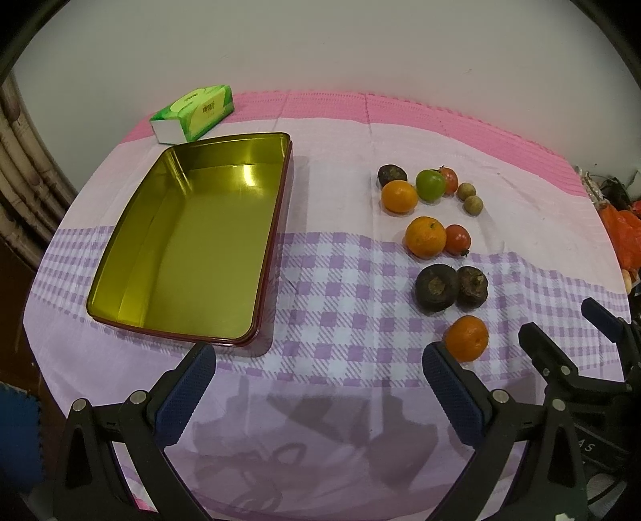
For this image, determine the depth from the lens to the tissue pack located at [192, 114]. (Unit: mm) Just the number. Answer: 299
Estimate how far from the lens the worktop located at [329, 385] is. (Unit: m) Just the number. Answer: 0.171
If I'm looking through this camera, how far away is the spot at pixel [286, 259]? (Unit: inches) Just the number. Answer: 8.9
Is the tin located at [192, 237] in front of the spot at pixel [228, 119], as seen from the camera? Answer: Yep
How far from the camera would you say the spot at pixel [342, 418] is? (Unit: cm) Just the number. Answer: 16.0
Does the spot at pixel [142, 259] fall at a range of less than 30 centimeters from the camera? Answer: Yep
